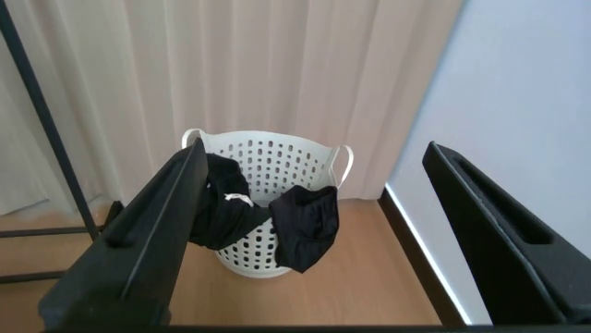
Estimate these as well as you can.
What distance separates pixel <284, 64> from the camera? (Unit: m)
about 0.846 m

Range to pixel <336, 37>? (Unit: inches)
about 31.7 in

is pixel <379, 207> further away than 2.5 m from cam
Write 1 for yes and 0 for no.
0

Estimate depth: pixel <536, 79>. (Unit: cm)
about 62.1 cm

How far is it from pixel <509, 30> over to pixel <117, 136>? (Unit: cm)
about 106.1 cm

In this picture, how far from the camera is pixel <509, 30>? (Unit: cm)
about 67.7 cm

